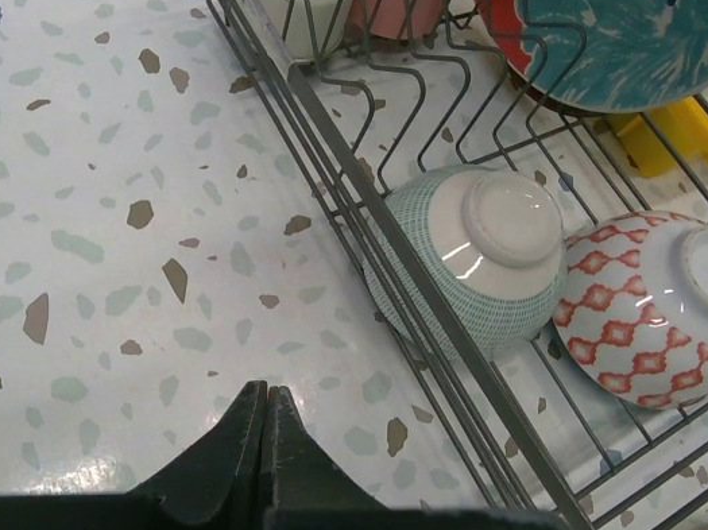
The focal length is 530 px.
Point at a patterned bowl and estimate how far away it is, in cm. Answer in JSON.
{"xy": [637, 313], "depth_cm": 25.7}
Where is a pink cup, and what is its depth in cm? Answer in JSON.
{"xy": [389, 19], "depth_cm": 33.3}
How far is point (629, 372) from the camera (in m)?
0.27
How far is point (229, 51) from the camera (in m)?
0.35
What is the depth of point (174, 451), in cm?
26.0
